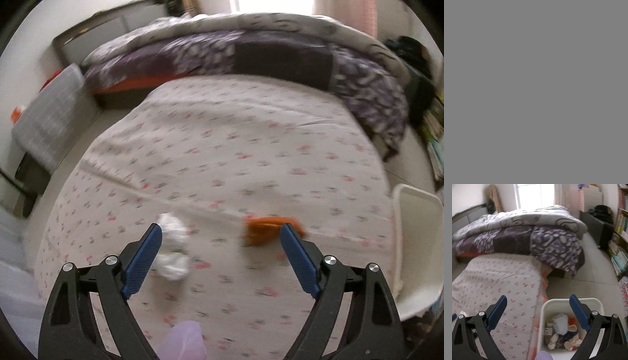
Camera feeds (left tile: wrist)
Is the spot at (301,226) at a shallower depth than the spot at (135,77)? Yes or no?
yes
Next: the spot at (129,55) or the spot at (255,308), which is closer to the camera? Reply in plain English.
Between the spot at (129,55) and the spot at (255,308), the one that comes first in depth is the spot at (255,308).
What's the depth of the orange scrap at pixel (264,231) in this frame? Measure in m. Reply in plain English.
Measured from the camera, the orange scrap at pixel (264,231) is 0.164 m away.
